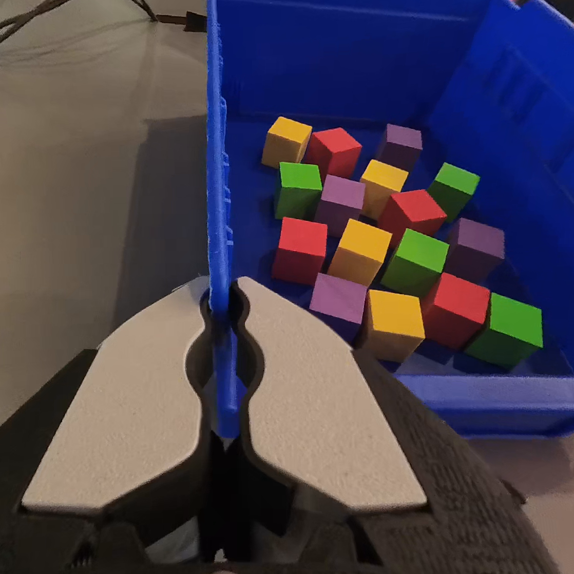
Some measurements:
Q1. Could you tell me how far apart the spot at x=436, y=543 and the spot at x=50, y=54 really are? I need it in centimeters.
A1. 45.5 cm.

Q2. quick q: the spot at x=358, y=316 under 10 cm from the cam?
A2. No.

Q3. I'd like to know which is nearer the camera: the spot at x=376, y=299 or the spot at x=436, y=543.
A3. The spot at x=436, y=543.

